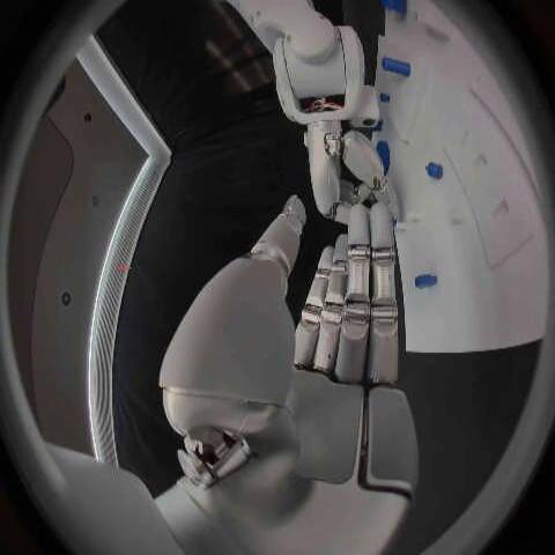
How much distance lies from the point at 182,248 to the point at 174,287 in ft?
0.625

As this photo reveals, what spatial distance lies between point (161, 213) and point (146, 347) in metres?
0.781

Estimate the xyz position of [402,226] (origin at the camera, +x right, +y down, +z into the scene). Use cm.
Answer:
(19.9, -6.6, 20.7)

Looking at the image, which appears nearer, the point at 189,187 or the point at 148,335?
the point at 148,335

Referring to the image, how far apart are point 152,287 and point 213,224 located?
0.483m

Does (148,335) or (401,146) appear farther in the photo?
(148,335)

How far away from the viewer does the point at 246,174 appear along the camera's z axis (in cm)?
89.9

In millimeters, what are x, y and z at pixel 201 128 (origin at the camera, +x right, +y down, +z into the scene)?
(-810, -1216, 1237)

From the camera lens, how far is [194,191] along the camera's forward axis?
3.121ft

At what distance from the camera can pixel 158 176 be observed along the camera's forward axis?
3.557ft

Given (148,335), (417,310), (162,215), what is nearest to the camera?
(417,310)

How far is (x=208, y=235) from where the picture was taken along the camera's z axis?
784 mm

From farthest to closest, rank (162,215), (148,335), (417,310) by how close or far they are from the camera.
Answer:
(162,215), (148,335), (417,310)

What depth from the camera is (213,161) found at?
1.043 m

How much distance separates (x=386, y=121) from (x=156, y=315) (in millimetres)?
1074

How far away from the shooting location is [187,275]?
0.727 m

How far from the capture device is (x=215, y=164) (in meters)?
1.019

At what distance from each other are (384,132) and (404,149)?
0.292 ft

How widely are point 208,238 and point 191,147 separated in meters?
1.118

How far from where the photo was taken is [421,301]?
6.39 inches

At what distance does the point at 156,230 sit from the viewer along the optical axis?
35.50 inches

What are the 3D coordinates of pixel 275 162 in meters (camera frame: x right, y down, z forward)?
(-0.029, -0.564, 0.882)

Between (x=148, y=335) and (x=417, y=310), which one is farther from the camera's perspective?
(x=148, y=335)
